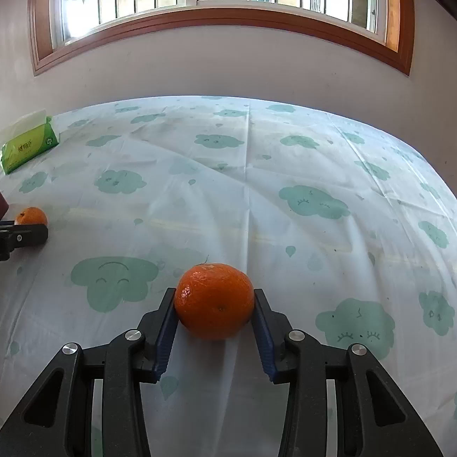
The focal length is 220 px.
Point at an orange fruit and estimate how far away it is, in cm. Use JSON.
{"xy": [213, 298], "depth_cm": 9.4}
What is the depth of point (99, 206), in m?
0.185
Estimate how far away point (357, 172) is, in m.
0.230
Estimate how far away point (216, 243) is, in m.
0.156
